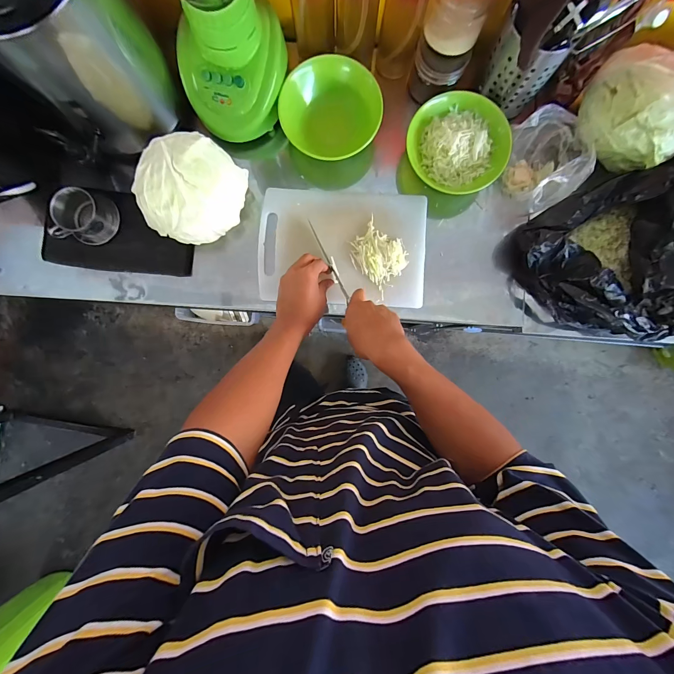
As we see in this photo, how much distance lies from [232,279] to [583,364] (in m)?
1.45

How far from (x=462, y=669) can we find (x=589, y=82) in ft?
2.56

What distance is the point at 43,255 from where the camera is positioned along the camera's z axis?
0.57 m

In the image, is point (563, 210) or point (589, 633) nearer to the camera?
point (589, 633)

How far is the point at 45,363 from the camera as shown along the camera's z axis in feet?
4.63

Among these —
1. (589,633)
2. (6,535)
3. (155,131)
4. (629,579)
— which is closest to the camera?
(589,633)

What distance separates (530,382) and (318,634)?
4.724 ft

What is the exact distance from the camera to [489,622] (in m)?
0.18

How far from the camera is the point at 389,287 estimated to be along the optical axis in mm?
577

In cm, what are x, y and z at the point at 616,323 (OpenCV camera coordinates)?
(47.3, -2.4, 53.0)

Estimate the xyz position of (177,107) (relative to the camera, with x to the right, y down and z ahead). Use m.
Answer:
(-0.280, -0.402, 0.548)

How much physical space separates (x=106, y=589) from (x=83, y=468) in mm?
1554

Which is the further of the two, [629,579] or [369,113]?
[369,113]

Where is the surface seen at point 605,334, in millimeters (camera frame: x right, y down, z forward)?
(500, -4, 583)

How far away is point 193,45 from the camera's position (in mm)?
494

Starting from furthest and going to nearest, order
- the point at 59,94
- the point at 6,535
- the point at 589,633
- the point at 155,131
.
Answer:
the point at 6,535
the point at 155,131
the point at 59,94
the point at 589,633

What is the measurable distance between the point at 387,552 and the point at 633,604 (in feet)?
0.55

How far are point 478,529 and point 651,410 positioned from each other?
1599mm

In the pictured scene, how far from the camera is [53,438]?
1377 millimetres

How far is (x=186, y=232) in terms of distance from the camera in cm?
52.5

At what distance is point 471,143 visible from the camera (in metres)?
0.53

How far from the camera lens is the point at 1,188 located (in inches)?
19.89
